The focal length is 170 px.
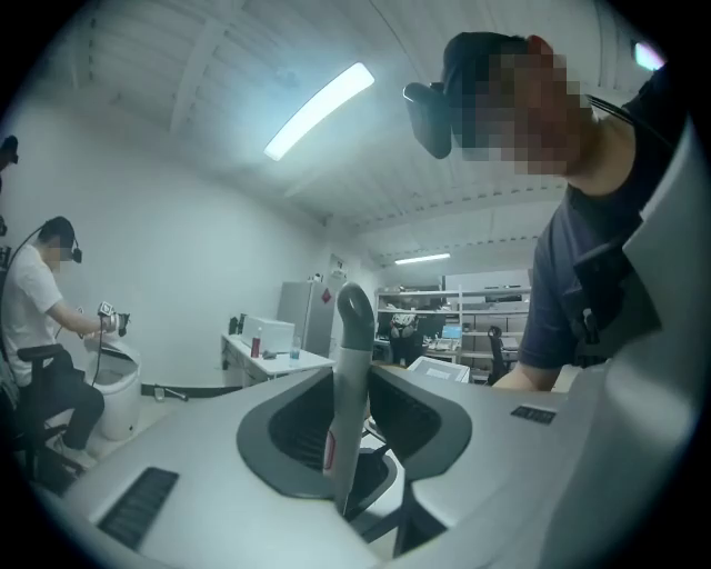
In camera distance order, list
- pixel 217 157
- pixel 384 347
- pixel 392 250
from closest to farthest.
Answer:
pixel 217 157 → pixel 384 347 → pixel 392 250

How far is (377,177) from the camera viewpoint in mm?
2016

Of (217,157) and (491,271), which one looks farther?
(491,271)

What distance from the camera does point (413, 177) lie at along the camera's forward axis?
74.88 inches

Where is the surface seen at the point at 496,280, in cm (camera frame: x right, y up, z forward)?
(368.6, -4.5, 342.2)

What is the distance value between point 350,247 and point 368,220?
613mm

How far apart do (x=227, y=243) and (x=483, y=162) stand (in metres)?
3.110

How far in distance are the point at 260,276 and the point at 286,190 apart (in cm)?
130.6

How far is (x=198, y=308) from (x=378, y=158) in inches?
101.85

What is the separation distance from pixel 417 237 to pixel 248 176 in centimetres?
323.5

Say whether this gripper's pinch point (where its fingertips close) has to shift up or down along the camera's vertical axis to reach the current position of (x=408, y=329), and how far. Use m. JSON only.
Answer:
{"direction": "down", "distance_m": 0.573}

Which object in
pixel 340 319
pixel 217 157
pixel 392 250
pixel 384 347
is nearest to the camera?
pixel 217 157

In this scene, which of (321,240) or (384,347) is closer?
(321,240)

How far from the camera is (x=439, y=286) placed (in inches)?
168.10

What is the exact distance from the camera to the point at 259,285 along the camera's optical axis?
193.7 cm

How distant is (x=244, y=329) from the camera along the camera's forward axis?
1380 mm

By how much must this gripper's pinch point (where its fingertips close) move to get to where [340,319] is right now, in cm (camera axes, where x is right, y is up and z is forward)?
(-16.3, -65.2, 273.4)

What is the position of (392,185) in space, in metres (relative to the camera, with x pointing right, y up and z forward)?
(0.600, 1.302, 2.106)

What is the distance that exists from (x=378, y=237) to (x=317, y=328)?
252.5 centimetres

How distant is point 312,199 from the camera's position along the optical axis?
8.499 feet

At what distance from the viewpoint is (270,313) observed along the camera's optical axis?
2017 mm

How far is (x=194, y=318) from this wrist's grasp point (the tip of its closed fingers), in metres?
2.021

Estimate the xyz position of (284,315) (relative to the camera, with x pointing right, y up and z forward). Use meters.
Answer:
(-0.790, -0.446, 1.957)

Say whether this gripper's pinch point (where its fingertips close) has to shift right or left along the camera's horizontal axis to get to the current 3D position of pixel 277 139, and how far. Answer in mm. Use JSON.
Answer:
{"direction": "left", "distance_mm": 638}

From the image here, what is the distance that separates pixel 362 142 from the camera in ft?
4.721

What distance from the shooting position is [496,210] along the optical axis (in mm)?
2075

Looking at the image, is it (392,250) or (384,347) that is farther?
(392,250)
